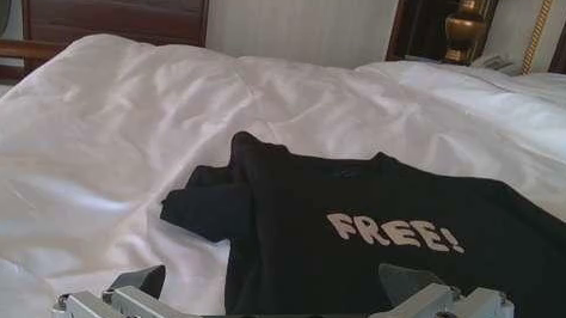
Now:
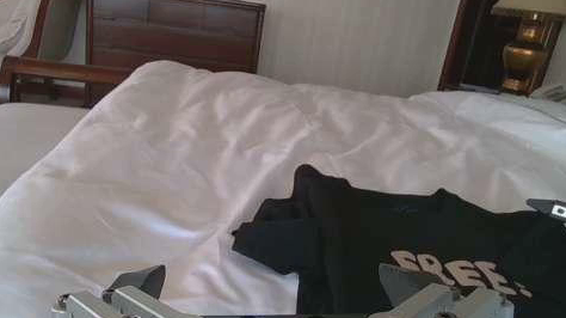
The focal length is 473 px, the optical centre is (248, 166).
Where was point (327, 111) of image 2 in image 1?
[271, 82]
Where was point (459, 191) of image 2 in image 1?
[397, 155]
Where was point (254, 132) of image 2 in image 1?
[194, 102]
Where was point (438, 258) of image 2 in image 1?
[375, 220]
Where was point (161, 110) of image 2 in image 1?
[96, 83]
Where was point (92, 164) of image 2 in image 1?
[12, 137]
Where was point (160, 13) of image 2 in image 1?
out of view
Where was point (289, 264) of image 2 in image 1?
[221, 231]
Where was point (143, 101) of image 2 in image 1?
[77, 73]
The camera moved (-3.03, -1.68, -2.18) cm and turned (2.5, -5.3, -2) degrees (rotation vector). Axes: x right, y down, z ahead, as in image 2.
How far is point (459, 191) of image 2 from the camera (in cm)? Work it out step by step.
Same point in image 1: (397, 155)
Lens distortion: small
Without the rotation = (397, 155) rotated by (-2.5, 5.3, 2) degrees = (447, 182)
Disparity in x = 447 - 459 = -12 px
Pixels from centre = 447 - 248 = 199 px
Depth = (focal length * move right - pixels from centre * move ahead) / disparity = (473 * (-3.03) - 199 * (-2.18)) / (-12) = (-1433.19 - (-433.82)) / (-12) = -999.37 / (-12) = 83.3 cm
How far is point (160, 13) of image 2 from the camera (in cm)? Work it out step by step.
Same point in image 1: out of view, so can't triangulate
Depth by eye ~ 304.0 cm
